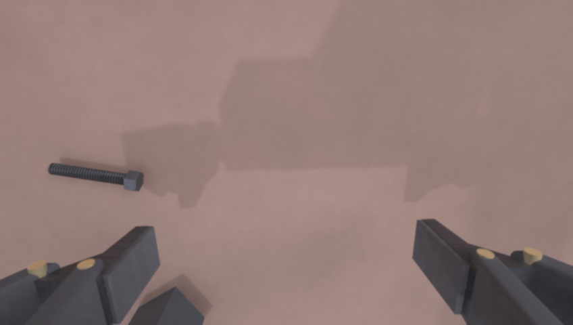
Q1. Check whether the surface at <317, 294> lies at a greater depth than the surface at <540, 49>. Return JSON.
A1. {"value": true}

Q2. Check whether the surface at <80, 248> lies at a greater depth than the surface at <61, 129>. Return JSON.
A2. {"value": true}

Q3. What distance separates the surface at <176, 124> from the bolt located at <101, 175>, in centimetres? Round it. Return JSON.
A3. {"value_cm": 4}

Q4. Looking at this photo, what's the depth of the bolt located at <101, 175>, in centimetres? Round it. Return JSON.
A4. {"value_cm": 13}

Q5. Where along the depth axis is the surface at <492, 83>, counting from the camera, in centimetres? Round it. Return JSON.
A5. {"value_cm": 13}

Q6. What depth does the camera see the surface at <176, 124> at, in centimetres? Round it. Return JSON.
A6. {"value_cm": 13}

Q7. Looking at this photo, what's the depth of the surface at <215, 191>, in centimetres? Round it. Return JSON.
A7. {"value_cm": 14}

